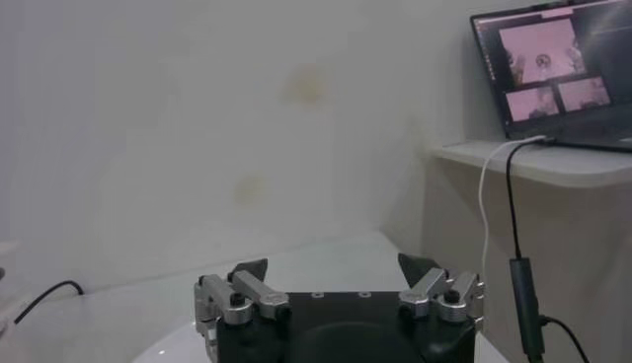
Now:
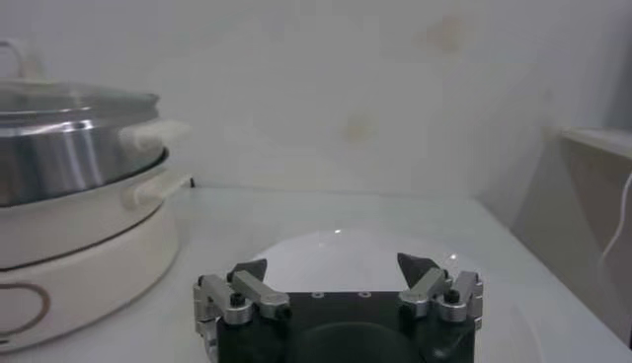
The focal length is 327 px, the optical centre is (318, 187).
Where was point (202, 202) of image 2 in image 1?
[90, 310]
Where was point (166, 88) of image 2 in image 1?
[26, 195]
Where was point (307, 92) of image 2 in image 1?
[184, 167]
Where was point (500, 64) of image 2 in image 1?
[360, 104]
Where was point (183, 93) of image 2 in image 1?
[47, 197]
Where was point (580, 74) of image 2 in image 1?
[430, 100]
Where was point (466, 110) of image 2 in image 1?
[344, 151]
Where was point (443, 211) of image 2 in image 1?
[347, 252]
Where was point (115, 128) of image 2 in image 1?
out of view
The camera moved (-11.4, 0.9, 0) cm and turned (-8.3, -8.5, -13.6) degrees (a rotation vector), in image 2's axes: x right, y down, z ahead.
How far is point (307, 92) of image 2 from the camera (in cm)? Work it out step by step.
Same point in image 1: (184, 167)
Lens distortion: small
Without the rotation = (184, 167) rotated by (8.3, 8.5, 13.6) degrees = (248, 96)
Disparity in x = 248 − 307 = -59 px
Pixels from centre = 248 − 318 = -70 px
Depth = (focal length × move right − pixels from centre × move ahead) ÷ disparity = (327 × (-11.4) − (-70) × 0) ÷ (-59) = (-3727.8 − 0) ÷ (-59) = -3727.8 ÷ (-59) = 63.2 cm
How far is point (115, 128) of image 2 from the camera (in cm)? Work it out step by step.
Same point in image 1: out of view, so can't triangulate
Depth ≈ 31.5 cm
